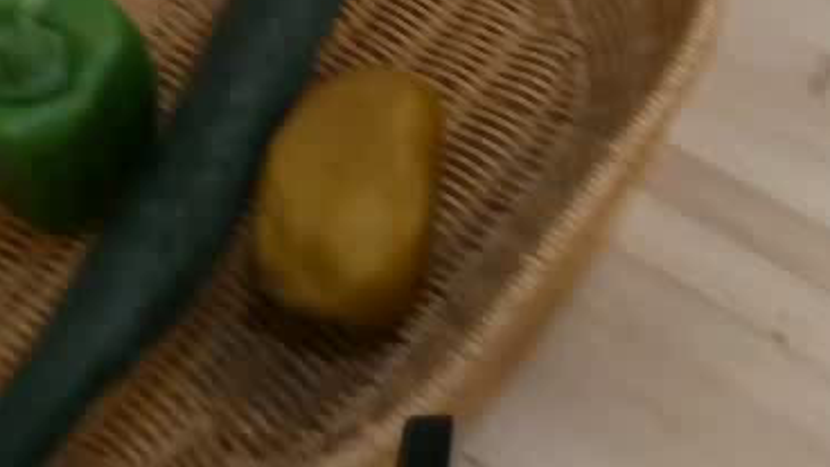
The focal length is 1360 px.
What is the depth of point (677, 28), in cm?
46.1
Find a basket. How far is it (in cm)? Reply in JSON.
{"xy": [657, 104], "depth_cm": 40.7}
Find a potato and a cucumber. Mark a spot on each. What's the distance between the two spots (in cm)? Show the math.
Potato: pixel (348, 199), depth ≈ 41.8 cm
Cucumber: pixel (199, 172), depth ≈ 42.5 cm
Offset across the image ≈ 4.8 cm
Depth offset = 42.5 - 41.8 = 0.7 cm
Total distance = sqrt(offset across the image^2 + depth offset^2) = sqrt(4.8^2 + 0.7^2) = 4.9 cm
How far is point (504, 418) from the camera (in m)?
0.443
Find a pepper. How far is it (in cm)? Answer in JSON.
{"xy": [23, 86], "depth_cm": 42.6}
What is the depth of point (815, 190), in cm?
47.6
